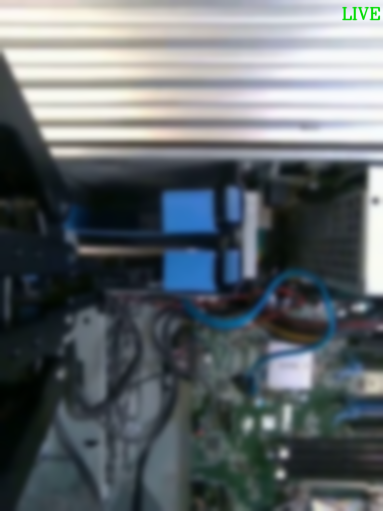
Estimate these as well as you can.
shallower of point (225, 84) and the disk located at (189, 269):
The disk located at (189, 269)
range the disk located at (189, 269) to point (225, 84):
220 mm
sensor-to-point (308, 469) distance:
303 mm
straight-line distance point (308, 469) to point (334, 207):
265 mm
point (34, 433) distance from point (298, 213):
220 mm
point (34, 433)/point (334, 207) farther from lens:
Point (334, 207)
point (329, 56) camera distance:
296 mm
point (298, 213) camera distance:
244 mm
